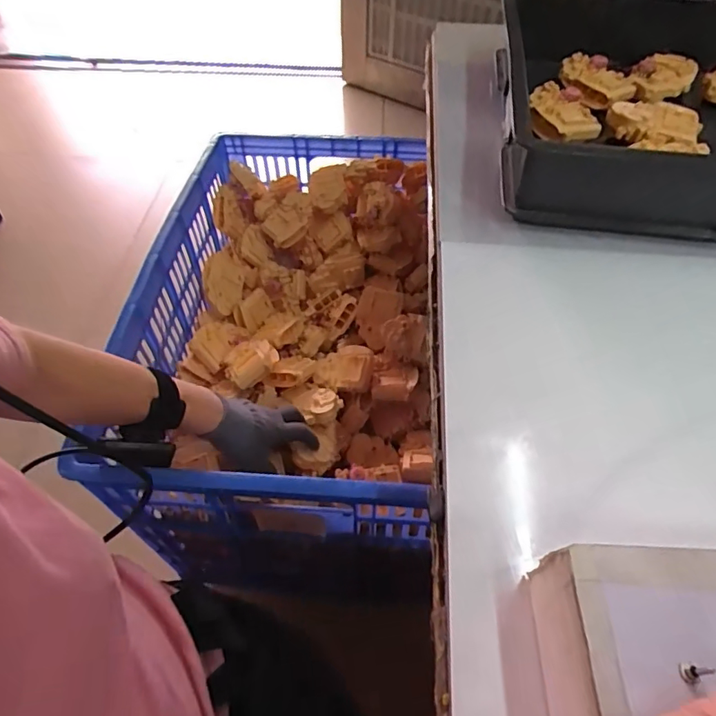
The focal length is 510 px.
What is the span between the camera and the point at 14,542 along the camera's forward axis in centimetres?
22.0

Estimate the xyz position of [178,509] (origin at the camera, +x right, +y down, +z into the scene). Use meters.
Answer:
(-0.216, 0.182, 0.614)

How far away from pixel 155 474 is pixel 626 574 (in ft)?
1.332

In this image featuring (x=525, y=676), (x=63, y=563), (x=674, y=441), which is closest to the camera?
(x=63, y=563)

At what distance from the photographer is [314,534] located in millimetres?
595

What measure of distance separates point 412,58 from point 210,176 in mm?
1432

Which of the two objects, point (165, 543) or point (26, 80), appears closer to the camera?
point (165, 543)

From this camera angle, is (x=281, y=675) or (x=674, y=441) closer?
(x=674, y=441)

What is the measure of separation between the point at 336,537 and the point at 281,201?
21.59 inches

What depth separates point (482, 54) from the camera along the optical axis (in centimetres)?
73.2

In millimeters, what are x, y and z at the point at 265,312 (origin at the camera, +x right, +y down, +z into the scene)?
(-145, -72, 805)

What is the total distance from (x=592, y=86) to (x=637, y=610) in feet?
1.976

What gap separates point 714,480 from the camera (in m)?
0.373

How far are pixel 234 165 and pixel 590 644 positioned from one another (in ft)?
2.662

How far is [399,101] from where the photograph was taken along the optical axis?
2.063m

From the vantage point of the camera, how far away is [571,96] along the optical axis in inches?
23.57

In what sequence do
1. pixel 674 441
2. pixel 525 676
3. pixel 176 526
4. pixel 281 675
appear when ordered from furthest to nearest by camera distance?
pixel 176 526 > pixel 281 675 > pixel 674 441 > pixel 525 676

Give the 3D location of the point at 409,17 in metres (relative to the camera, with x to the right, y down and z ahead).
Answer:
(0.177, -1.173, 1.762)

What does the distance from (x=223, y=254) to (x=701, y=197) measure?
644mm

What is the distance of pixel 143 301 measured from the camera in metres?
0.655

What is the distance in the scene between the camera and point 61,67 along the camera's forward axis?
2210 mm

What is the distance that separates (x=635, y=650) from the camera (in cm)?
23.8

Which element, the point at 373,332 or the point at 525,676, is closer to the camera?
the point at 525,676
